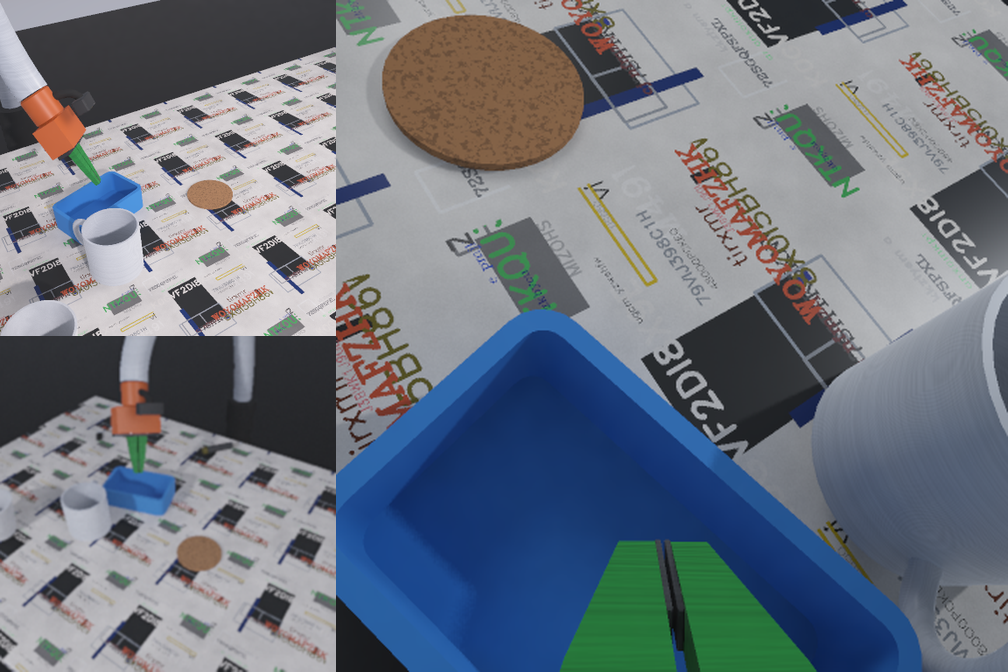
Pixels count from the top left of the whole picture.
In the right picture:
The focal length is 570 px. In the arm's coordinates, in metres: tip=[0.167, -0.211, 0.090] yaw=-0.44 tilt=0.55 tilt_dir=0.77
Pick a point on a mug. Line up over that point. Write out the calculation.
Mug: at (953, 461)
Going straight down, the gripper lands at: (599, 567)
Error right in the picture ≈ 0.084 m
Error up in the picture ≈ 0.025 m
Picture right, in the arm's axes = (cos(yaw), sin(yaw)) = (cos(-0.44), sin(-0.44)) = (0.905, -0.426)
Picture up, in the arm's axes = (-sin(yaw), cos(yaw)) = (0.426, 0.905)
Move = error right × picture right + error up × picture up = 0.084 × (0.905, -0.426) + 0.025 × (0.426, 0.905) = (0.087, -0.013) m
Target = tip + move = (0.167, -0.211) + (0.087, -0.013) = (0.254, -0.224) m
Length of the move = √(0.087² + (-0.013)²) = 0.088 m
Lined up before the move (within 0.02 m)? 0.088 ≥ 0.02, so no
